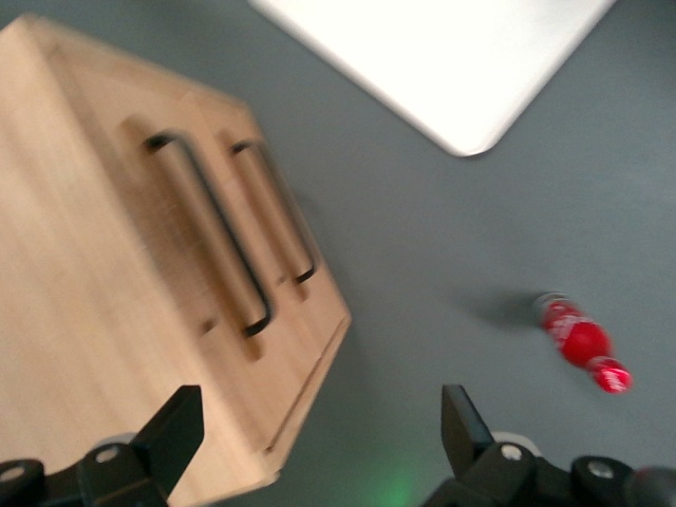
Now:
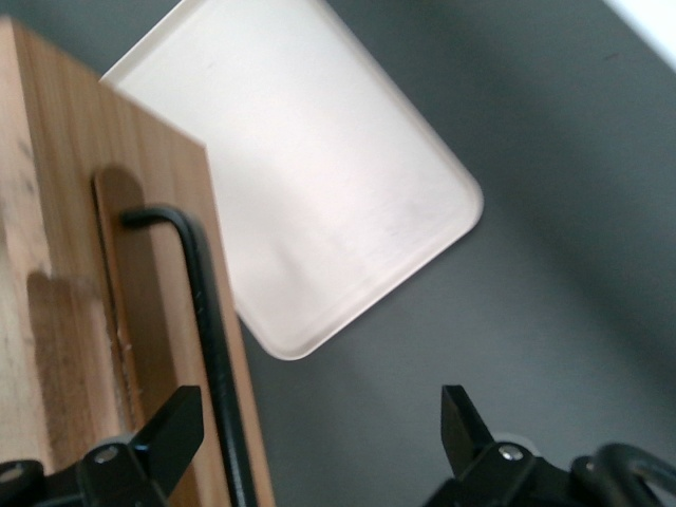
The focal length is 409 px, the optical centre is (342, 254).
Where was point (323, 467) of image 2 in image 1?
[522, 237]
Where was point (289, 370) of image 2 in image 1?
[479, 166]
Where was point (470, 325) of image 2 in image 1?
[635, 83]
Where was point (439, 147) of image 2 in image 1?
out of view
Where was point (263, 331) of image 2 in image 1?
[450, 140]
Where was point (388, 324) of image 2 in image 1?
[559, 103]
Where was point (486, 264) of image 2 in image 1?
[644, 22]
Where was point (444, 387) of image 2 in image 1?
on the gripper
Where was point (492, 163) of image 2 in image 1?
out of view
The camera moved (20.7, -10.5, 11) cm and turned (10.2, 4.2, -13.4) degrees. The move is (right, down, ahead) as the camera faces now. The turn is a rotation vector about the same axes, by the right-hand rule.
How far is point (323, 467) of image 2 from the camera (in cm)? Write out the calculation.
Same point in image 1: (522, 237)
Lens distortion: small
Corrected for the turn = (522, 237) rotated by (-10.2, -4.2, 13.4) degrees = (481, 347)
Disparity in x = 481 − 323 = 158 px
Pixels from centre = 481 − 342 = 139 px
Depth = (focal length × move right − pixels from centre × move ahead) ÷ disparity = (409 × 20.7 − 139 × 11) ÷ 158 = (8466.3 − 1529) ÷ 158 = 6937.3 ÷ 158 = 43.9 cm
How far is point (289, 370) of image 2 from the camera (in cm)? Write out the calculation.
Same point in image 1: (479, 166)
Lens distortion: small
Corrected for the turn = (479, 166) rotated by (-10.2, -4.2, 13.4) degrees = (452, 270)
Disparity in x = 452 − 289 = 163 px
Pixels from centre = 452 − 342 = 110 px
Depth = (focal length × move right − pixels from centre × move ahead) ÷ disparity = (409 × 20.7 − 110 × 11) ÷ 163 = (8466.3 − 1210) ÷ 163 = 7256.3 ÷ 163 = 44.5 cm
